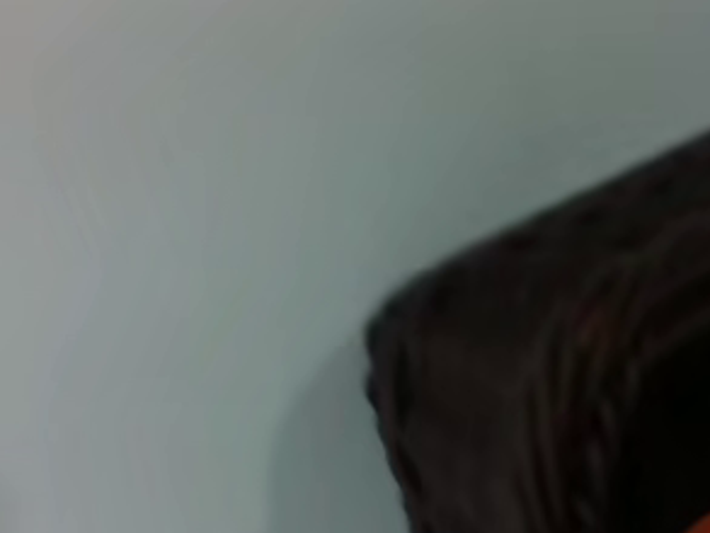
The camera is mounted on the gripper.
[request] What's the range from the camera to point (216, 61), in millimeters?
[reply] 292
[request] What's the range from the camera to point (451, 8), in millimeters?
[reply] 315
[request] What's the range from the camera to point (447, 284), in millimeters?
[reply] 310
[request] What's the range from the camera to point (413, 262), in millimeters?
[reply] 323
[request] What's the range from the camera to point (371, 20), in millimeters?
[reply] 306
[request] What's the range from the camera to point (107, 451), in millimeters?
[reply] 297
